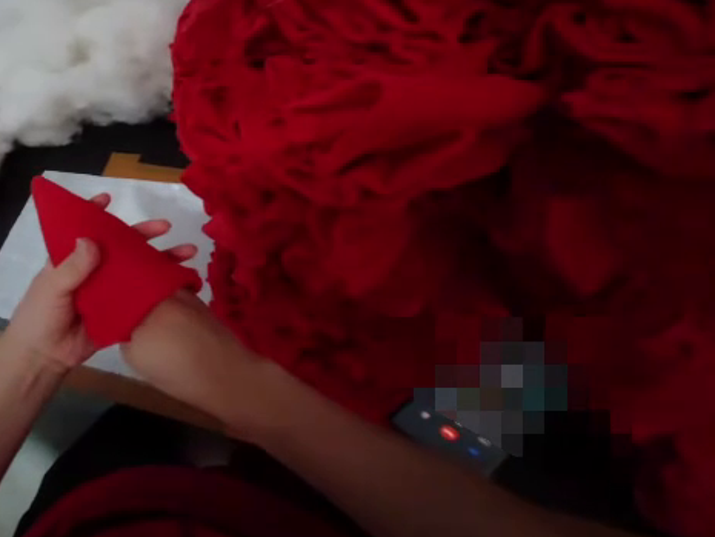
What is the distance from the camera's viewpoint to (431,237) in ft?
1.298

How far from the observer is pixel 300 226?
0.355 meters

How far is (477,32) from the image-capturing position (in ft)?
0.927

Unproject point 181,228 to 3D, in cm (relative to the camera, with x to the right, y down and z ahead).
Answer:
(-19.3, -5.1, 59.0)

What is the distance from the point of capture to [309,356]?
0.473m

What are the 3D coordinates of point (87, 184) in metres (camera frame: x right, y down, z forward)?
(-0.308, -0.119, 0.544)

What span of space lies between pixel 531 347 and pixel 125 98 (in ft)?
1.625

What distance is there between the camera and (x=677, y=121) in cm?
28.0

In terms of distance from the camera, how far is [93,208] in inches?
12.08

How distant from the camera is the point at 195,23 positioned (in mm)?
305

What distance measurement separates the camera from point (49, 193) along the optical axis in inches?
11.61

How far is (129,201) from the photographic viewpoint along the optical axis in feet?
1.849

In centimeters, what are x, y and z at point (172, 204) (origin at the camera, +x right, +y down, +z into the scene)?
(-20.4, -9.0, 58.3)
